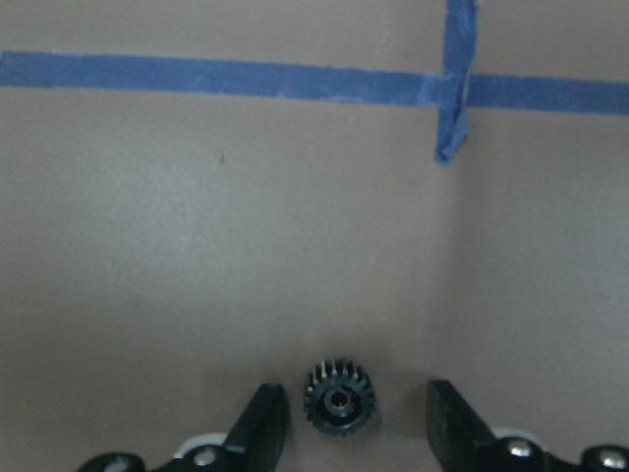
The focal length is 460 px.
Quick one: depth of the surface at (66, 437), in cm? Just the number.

14.7

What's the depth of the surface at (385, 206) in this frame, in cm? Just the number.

14.2

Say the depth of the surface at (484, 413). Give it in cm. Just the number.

15.0

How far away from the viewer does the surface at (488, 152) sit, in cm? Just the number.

14.1

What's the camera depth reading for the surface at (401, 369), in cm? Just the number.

14.8

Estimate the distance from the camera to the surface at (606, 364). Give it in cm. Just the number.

14.9

